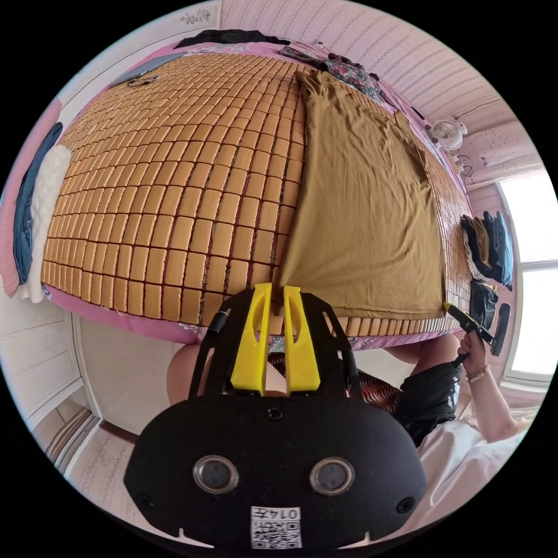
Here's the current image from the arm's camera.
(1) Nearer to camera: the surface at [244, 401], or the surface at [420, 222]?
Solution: The surface at [244, 401]
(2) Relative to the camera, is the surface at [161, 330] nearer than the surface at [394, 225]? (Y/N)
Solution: Y
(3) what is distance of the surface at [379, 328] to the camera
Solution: 23.9 cm
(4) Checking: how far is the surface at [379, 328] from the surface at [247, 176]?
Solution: 30.4 cm
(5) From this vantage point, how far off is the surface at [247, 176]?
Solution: 18.5 cm
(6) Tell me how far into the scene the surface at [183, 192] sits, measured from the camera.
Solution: 16.1 cm
